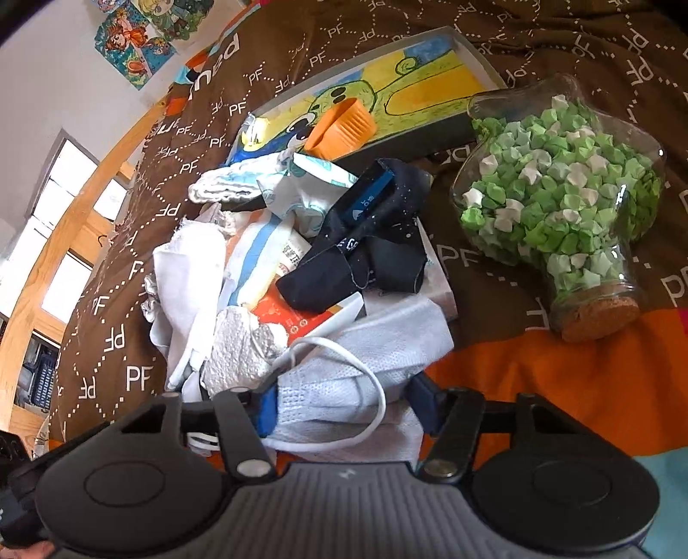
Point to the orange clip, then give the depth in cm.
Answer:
(342, 127), 29.8 cm
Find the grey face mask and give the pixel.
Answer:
(366, 366)
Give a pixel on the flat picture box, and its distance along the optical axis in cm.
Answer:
(430, 82), 31.4 cm
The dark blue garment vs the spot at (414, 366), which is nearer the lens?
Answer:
the spot at (414, 366)
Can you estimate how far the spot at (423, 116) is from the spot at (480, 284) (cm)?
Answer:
20.7 cm
